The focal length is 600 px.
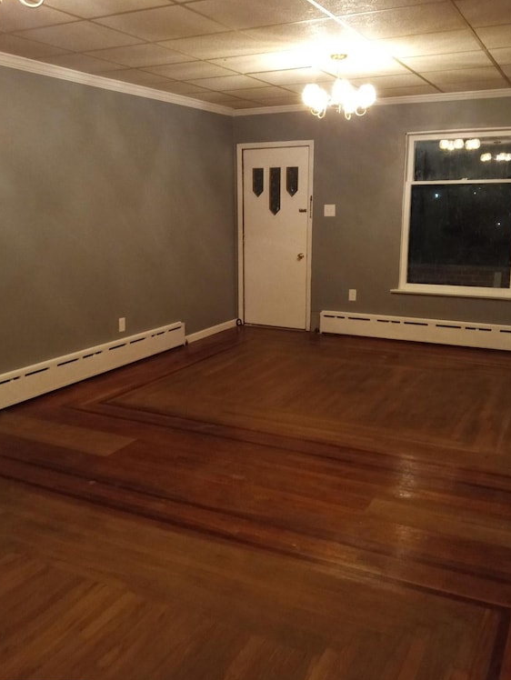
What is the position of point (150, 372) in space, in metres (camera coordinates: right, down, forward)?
(-0.92, 0.28, 5.25)

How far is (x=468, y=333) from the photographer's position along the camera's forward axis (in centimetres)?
605

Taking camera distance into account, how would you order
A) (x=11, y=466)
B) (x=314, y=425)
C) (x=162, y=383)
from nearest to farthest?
1. (x=11, y=466)
2. (x=314, y=425)
3. (x=162, y=383)

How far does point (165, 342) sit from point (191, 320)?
54 cm

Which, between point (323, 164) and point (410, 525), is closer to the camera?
point (410, 525)

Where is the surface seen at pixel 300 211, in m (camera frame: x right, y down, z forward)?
(0.50, -1.43, 6.63)

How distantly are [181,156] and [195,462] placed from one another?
3.55 m

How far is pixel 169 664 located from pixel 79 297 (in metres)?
3.46

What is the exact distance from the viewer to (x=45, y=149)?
4.42 meters

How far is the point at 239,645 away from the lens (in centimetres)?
203

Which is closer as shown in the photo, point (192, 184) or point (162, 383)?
point (162, 383)

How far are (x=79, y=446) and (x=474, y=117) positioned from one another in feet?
15.3

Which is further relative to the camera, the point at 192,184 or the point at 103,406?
the point at 192,184

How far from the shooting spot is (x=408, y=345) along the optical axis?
20.3 ft

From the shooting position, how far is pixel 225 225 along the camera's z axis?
6.83 m

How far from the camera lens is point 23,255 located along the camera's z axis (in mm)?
4345

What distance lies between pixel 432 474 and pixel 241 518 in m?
1.15

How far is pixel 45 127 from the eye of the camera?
14.4ft

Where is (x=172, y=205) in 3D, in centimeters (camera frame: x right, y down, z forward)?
(-82, -132, 588)

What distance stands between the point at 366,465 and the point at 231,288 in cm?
400

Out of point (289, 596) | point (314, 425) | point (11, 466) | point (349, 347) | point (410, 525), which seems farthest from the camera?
point (349, 347)

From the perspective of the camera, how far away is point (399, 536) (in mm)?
2691

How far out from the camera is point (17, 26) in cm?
339
